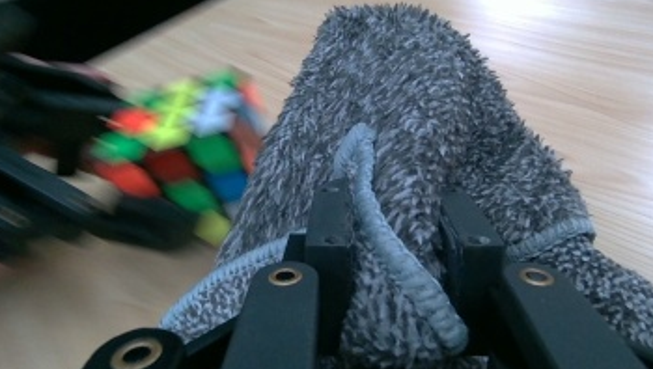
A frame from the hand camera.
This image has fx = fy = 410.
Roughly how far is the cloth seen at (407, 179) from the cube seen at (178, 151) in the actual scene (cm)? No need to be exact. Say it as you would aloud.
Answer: eleven centimetres
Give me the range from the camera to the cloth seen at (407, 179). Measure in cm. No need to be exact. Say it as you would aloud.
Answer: nine centimetres
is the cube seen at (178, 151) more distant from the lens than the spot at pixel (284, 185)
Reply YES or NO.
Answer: YES
